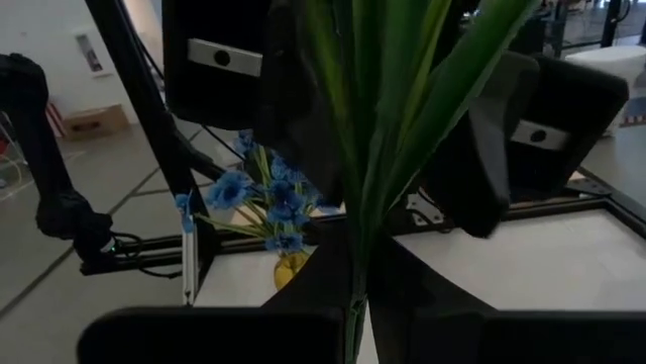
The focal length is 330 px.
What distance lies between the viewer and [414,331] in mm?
61

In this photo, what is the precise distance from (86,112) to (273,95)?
571.4cm

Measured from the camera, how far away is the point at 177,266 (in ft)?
2.13

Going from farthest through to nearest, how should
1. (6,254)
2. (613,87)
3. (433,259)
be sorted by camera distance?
(6,254)
(433,259)
(613,87)

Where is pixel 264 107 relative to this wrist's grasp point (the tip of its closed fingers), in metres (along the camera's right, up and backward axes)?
(-0.035, 0.049, -0.024)

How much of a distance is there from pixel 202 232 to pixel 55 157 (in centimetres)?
30.7

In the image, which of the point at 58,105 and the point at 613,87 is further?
the point at 58,105

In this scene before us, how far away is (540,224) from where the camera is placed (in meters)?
0.56

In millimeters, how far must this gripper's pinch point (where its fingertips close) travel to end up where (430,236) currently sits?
518

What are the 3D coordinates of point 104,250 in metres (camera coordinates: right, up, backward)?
(-0.453, -0.136, -0.662)

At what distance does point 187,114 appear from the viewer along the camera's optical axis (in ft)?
0.47

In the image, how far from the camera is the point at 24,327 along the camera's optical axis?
1.83m

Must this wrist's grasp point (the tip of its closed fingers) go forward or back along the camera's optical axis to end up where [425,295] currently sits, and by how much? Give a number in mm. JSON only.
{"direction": "back", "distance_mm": 47}

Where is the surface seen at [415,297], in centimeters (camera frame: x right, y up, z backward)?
(1.7, -2.2, -6.2)

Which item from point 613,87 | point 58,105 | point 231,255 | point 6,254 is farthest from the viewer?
point 58,105

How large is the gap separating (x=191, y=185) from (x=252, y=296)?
0.21 m

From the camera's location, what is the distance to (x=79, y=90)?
4.48 metres

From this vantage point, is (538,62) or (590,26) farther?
(590,26)

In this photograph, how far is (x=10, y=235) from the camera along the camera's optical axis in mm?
2808

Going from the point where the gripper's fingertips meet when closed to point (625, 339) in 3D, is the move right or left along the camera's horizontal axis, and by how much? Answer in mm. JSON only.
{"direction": "right", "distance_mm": 22}

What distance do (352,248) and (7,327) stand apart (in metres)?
2.66

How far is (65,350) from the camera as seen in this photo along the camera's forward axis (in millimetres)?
1626

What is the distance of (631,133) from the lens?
2.48 m

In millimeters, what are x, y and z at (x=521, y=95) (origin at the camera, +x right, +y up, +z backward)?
(77, 35, -129)

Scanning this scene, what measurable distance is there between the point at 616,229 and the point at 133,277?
2.33 m

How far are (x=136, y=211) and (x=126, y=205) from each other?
8.48 inches

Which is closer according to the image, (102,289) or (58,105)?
(102,289)
